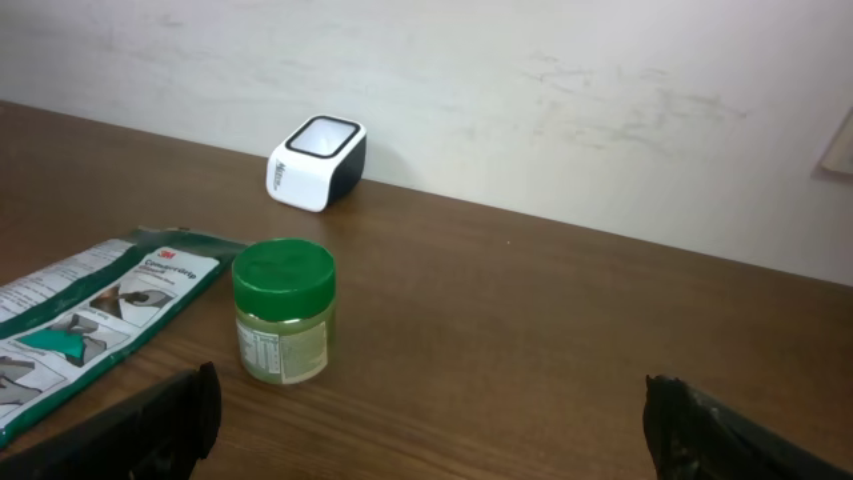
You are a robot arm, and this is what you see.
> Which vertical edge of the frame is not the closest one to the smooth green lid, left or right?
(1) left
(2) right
(2) right
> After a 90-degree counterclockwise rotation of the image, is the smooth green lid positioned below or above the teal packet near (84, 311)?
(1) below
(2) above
(2) above
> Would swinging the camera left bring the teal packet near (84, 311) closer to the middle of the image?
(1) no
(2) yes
(2) yes
